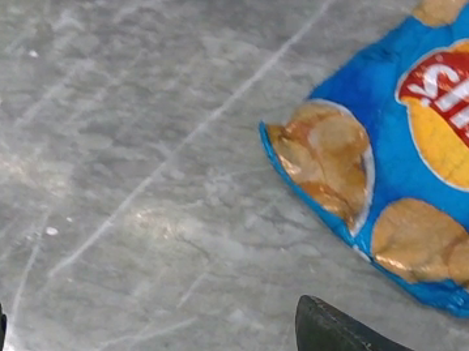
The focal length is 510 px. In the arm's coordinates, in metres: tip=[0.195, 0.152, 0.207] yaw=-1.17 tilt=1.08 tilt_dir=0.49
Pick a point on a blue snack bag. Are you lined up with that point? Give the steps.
Blue snack bag: pixel (430, 150)
Spot straight below the gripper: (208, 331)
Error right in the image ≈ 0.142 m
Error up in the image ≈ 0.109 m
Image right, in the arm's axes = (cos(yaw), sin(yaw)) = (cos(-1.17), sin(-1.17)) = (0.390, -0.921)
Image up, in the arm's axes = (-sin(yaw), cos(yaw)) = (0.921, 0.390)
Move = error right × image right + error up × image up = 0.142 × (0.390, -0.921) + 0.109 × (0.921, 0.390) = (0.156, -0.088) m
Goal = tip + move = (0.195, 0.152) + (0.156, -0.088) = (0.351, 0.064) m
Length of the move = √(0.156² + (-0.088)²) = 0.179 m
Lined up (within 0.02 m)? 0.179 ≥ 0.02, so no
